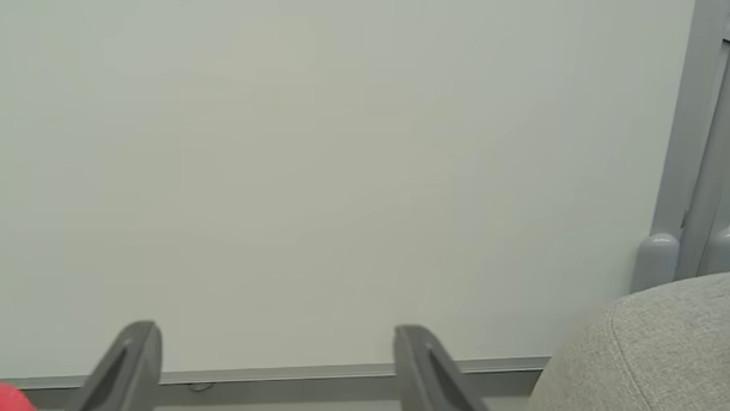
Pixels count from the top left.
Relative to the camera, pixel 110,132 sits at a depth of 595 mm.
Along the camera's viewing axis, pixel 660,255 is 660 mm out.
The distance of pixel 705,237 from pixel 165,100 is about 571 mm.
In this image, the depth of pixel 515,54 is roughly 590 mm.
